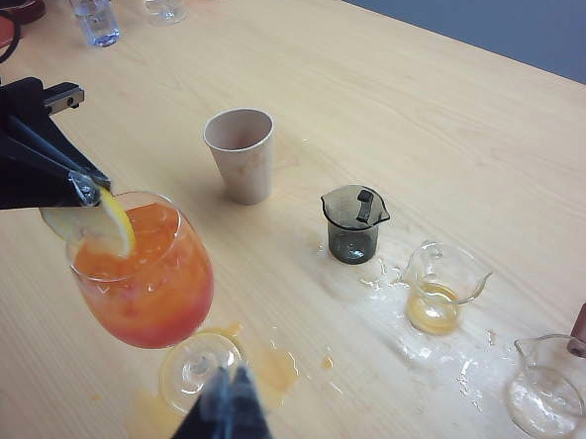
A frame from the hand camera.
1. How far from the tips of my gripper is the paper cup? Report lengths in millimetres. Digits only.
434
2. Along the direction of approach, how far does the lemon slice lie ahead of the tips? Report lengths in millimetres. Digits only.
142
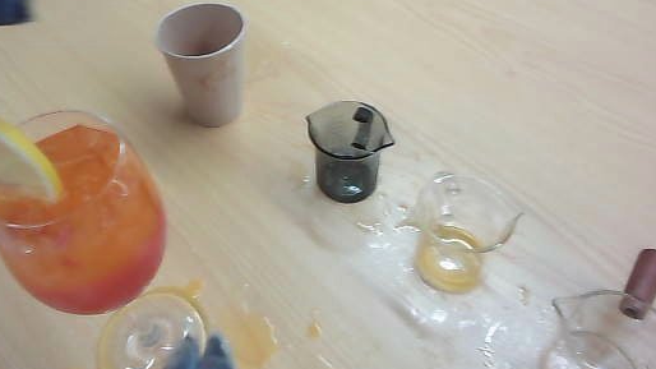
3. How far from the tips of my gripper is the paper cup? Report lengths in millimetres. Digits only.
434
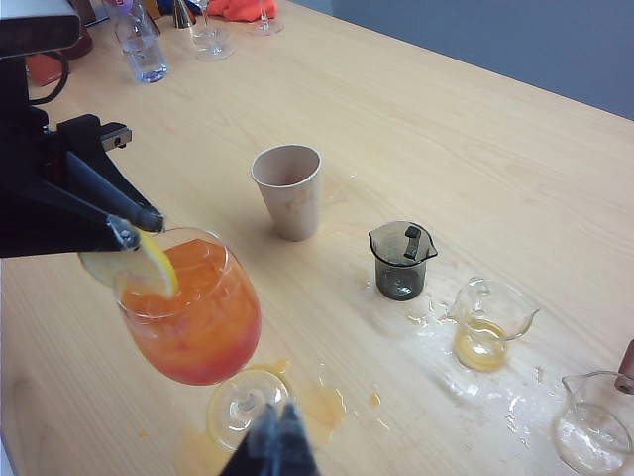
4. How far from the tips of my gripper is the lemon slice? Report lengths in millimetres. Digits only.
169
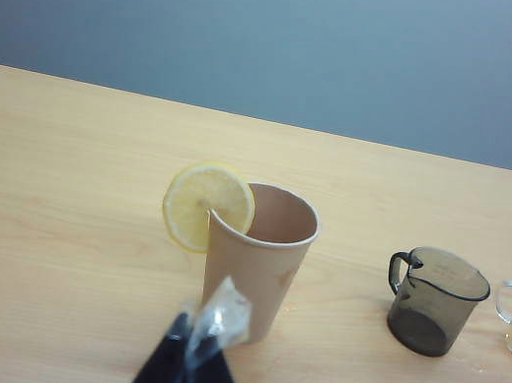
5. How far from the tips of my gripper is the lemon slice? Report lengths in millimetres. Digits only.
190
